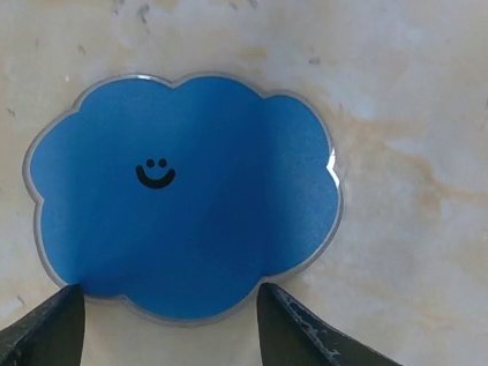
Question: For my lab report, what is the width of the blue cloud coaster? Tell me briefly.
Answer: 8.8 cm

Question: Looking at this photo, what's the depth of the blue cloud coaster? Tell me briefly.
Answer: Close to 14.2 cm.

